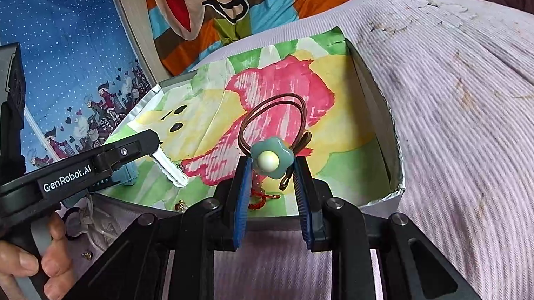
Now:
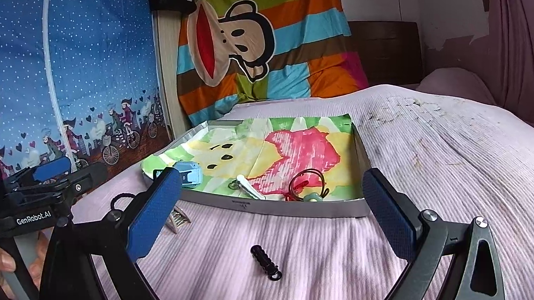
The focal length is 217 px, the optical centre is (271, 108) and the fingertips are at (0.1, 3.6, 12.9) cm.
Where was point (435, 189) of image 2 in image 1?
[511, 154]
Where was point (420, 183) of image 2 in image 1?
[483, 139]
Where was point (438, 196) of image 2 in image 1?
[517, 168]
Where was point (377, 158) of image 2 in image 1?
[396, 90]
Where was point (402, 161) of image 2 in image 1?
[440, 92]
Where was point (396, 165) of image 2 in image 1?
[432, 102]
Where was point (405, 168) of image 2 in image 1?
[448, 106]
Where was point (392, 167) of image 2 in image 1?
[425, 105]
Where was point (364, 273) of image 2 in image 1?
out of view
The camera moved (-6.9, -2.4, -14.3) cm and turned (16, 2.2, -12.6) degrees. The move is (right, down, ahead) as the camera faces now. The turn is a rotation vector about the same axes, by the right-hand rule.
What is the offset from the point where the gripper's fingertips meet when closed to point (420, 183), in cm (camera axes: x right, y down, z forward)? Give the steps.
In image 1: (483, 139)
Lens distortion: significant, but it mostly cancels in the depth
Corrected for the turn = (483, 139) rotated by (-16, -2.2, 12.6) degrees = (471, 253)
Disparity in y = 253 - 183 = 70 px
Pixels from centre = 253 - 108 = 145 px
Depth = (focal length * move down - pixels from centre * move ahead) / disparity = (217 * (-2.4) - 145 * (-14.3)) / 70 = (-520.8 - (-2073.5)) / 70 = 1552.7 / 70 = 22.2 cm
Right of the camera: about 19.6 cm
Down from the camera: about 9.9 cm
From the fingertips = (right, down, depth) - fingertips = (19.6, 9.9, 22.2) - (0.1, 3.6, 12.9) = (19.5, 6.3, 9.3) cm
Would the fingertips close on that exact spot? no
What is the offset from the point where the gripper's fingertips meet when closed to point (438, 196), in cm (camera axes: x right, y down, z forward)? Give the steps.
In image 1: (517, 168)
Lens distortion: too large to triangulate
Estimated depth: about 19.1 cm
Right of the camera: about 20.6 cm
Down from the camera: about 10.9 cm
From the fingertips = (right, down, depth) - fingertips = (20.6, 10.9, 19.1) - (0.1, 3.6, 12.9) = (20.5, 7.3, 6.2) cm
Would the fingertips close on that exact spot? no
